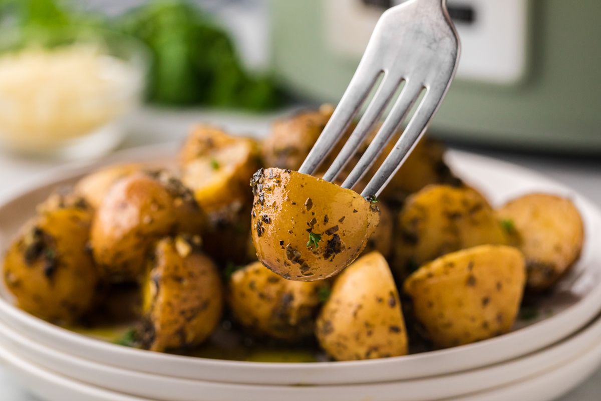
Q: Looking at this photo, would you say the surface at (298, 295) is nearer to the camera than the golden potato @ (307, 225)? Answer yes or no.
A: no
Q: how far is it the golden potato @ (307, 225) to the fork tine @ (342, 115)
Use centimetres. Digits only.
A: 4.7
Q: What is the depth value of the fork tine @ (342, 115) in centimetres? Digits only.
A: 30.4
Q: Checking: how far is the surface at (123, 257) from the surface at (230, 325) in centimetres? Digits only.
A: 5.3
Q: what is distance of the surface at (259, 275) to the camera
Use centimetres. Digits only.
A: 36.3
